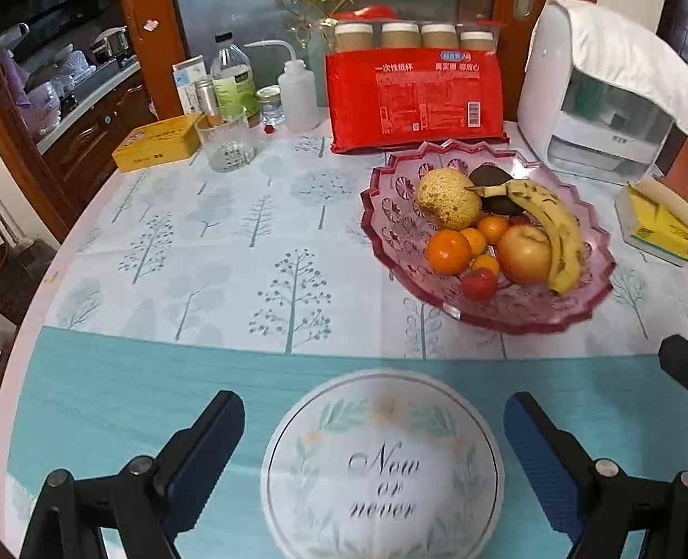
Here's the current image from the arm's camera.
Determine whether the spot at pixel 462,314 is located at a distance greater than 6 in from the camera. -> yep
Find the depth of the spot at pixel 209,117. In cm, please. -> It's roughly 56.6 cm from the lens.
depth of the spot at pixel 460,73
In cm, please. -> 41.9 cm or so.
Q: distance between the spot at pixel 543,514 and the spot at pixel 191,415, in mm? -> I'd say 334 mm.
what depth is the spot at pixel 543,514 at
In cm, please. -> Roughly 20.0 cm from the viewpoint.
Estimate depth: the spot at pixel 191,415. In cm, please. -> It's 28.0 cm away.
